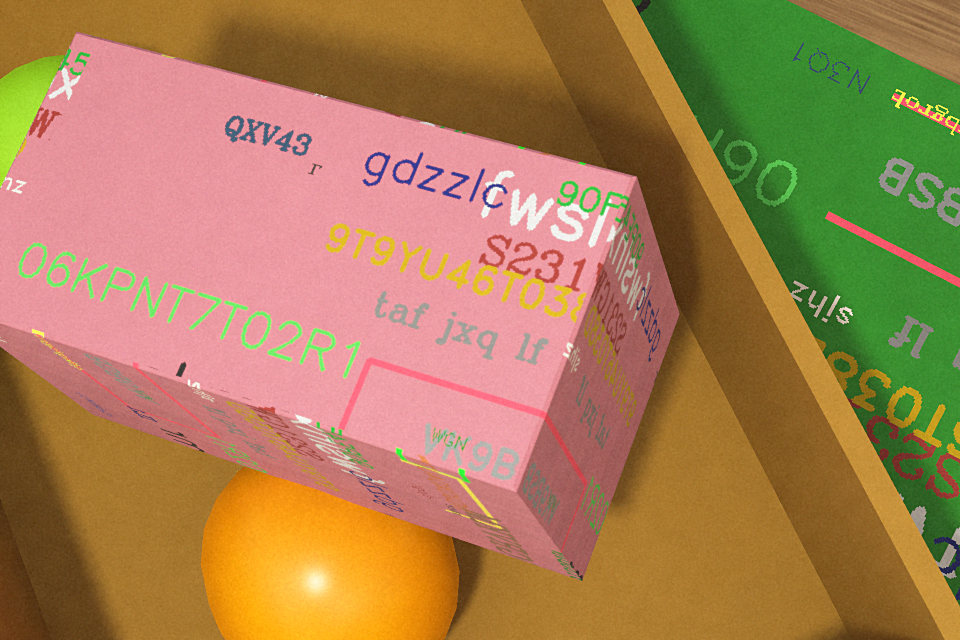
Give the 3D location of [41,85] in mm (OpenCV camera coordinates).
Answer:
(-109, -59, 441)

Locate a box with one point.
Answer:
[337,295]

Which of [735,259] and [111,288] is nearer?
[111,288]

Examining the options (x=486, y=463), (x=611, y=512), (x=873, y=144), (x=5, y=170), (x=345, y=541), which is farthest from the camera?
(x=873, y=144)

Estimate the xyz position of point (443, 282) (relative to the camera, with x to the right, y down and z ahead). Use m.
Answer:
(-0.007, -0.007, 0.334)

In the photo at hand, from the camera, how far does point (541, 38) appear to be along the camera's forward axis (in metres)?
0.509

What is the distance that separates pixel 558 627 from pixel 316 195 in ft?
0.518

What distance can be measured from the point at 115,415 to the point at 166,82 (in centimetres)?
8.8

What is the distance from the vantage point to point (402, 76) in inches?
19.93

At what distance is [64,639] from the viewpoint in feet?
1.487

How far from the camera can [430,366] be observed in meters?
0.328

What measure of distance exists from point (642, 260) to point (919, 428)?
0.152 m

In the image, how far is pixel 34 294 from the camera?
1.155 ft

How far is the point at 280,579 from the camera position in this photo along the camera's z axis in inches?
15.56

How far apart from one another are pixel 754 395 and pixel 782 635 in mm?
63

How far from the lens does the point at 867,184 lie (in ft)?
1.634

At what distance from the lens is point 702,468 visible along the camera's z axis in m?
0.468
